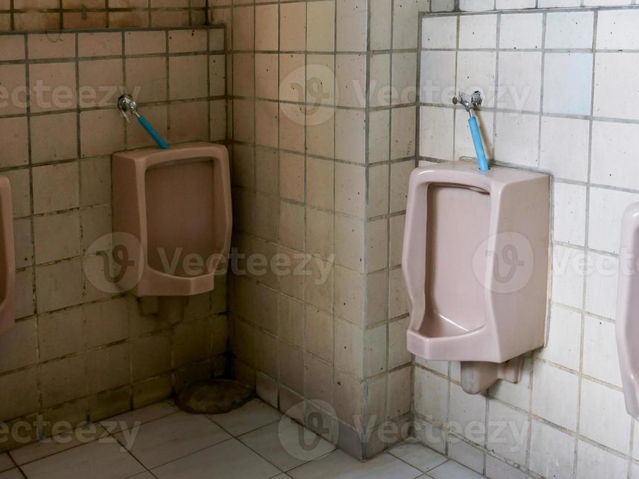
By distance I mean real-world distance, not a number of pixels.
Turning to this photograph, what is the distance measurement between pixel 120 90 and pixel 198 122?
30 centimetres

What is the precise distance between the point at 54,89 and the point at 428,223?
121 cm

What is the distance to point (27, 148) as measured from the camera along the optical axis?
2.62m

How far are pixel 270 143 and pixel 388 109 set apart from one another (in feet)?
1.66

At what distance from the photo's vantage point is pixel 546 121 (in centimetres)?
221

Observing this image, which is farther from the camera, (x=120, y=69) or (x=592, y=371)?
(x=120, y=69)

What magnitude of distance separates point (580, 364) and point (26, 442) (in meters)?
1.74

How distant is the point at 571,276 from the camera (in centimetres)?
221

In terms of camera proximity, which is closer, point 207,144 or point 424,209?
point 424,209

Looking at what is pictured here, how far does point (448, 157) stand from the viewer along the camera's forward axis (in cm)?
250

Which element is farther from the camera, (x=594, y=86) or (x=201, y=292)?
(x=201, y=292)

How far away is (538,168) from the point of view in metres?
2.25

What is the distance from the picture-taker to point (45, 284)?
2.72 metres

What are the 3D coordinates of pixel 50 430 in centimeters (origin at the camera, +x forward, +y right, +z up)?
(279, -88, -62)

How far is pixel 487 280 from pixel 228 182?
1.07 m

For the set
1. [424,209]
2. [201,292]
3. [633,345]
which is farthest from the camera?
[201,292]

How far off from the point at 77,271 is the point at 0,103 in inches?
22.4

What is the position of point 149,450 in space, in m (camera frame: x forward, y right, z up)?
(2.70, -0.54, -0.67)

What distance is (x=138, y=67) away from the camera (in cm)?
281

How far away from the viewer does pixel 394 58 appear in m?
2.49

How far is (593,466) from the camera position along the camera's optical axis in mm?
2185

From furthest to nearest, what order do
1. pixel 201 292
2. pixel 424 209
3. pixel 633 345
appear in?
1. pixel 201 292
2. pixel 424 209
3. pixel 633 345

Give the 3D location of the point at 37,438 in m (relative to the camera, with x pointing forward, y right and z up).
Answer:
(2.76, -0.91, -0.64)
